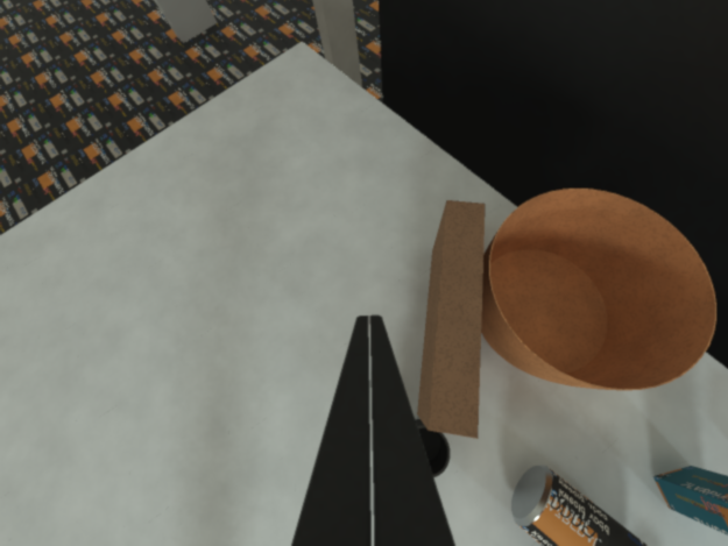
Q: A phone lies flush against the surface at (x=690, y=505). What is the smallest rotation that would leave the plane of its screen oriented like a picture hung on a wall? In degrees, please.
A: 0°
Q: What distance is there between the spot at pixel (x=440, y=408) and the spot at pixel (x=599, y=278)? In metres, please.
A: 0.32 meters
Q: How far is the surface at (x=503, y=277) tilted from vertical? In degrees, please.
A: 90°
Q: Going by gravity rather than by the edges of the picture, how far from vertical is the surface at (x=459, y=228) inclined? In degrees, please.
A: 90°
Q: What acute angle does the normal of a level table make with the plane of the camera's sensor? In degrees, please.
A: 70°
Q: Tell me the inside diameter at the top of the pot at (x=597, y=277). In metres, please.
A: 0.21 meters
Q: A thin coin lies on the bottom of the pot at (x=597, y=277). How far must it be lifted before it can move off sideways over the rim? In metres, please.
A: 0.13 meters
